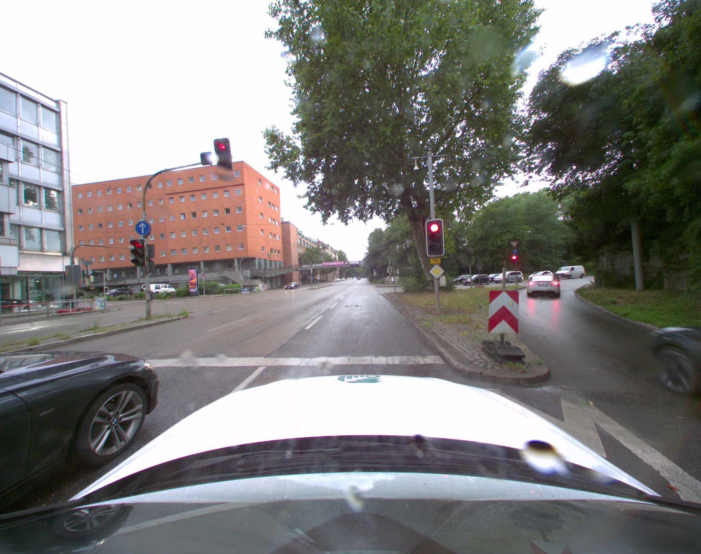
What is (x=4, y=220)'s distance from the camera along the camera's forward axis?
17.3m

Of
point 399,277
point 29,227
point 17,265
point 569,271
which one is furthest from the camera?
point 399,277

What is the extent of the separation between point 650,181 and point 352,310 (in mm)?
10133

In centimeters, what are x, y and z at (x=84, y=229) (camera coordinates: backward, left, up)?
(-6328, 6539, 1095)

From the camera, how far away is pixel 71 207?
78.2 ft

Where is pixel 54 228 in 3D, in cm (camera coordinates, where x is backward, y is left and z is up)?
(-2259, 2595, 398)

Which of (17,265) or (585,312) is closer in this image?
(585,312)

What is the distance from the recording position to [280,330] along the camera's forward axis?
7819 mm

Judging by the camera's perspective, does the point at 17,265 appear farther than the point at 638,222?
Yes

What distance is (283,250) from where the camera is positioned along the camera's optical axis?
7868 centimetres

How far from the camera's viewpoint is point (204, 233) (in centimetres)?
5804

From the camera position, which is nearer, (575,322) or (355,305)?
(575,322)

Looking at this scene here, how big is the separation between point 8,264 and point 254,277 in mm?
41048

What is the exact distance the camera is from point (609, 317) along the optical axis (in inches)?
381

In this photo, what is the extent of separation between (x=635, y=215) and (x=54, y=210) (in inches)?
1727

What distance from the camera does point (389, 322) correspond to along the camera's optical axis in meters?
8.97

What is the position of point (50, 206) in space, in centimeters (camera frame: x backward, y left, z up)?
(-2361, 2742, 615)

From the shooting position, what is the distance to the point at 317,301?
1841cm

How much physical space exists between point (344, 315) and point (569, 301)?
508 inches

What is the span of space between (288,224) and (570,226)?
223ft

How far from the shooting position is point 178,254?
59066 mm

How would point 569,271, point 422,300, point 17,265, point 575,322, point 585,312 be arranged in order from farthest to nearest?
point 569,271 → point 17,265 → point 422,300 → point 585,312 → point 575,322

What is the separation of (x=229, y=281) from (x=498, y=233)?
2221 inches
